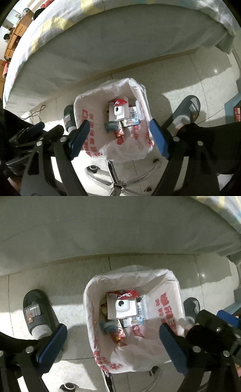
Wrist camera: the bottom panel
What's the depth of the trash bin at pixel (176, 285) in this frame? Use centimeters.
27.4 centimeters
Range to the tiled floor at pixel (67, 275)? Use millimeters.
435 millimeters
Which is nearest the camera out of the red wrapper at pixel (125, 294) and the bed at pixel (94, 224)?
The bed
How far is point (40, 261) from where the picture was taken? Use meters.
0.218 meters
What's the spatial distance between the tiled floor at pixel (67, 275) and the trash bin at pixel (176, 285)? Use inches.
15.2 inches
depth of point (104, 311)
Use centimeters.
40.8 centimeters
